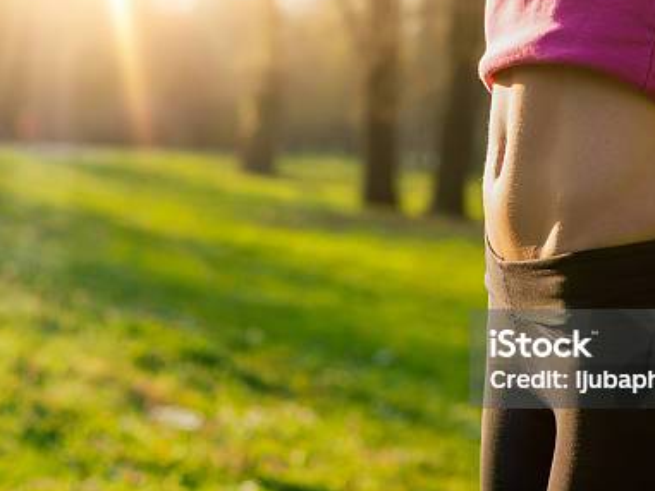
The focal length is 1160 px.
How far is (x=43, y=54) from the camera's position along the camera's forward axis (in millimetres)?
45144

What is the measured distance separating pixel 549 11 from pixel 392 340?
10485 millimetres

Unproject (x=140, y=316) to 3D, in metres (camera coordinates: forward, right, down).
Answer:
(10.42, -1.67, 0.64)

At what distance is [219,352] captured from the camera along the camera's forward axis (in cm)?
930

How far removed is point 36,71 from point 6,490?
137ft

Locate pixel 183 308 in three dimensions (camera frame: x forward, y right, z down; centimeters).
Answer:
(1192, -147, 64)

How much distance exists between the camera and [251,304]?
12.9m

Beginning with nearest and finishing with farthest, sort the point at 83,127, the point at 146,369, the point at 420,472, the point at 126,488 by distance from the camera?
the point at 126,488 → the point at 420,472 → the point at 146,369 → the point at 83,127

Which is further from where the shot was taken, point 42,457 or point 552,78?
point 42,457

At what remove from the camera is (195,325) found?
10773 millimetres

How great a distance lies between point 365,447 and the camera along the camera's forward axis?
290 inches

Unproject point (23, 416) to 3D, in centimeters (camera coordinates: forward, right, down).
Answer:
(652, -169, 95)

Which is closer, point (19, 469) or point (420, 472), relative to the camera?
point (19, 469)

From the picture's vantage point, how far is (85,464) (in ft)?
19.5

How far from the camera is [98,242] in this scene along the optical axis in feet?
52.7

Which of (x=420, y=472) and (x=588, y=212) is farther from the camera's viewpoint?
(x=420, y=472)

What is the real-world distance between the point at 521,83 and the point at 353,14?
822 inches

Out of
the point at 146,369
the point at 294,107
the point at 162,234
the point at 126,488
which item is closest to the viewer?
the point at 126,488

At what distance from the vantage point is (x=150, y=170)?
3319 centimetres

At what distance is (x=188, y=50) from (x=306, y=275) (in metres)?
38.5

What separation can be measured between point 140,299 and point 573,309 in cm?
1052

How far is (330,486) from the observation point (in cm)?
625

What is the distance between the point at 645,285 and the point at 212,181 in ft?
98.6
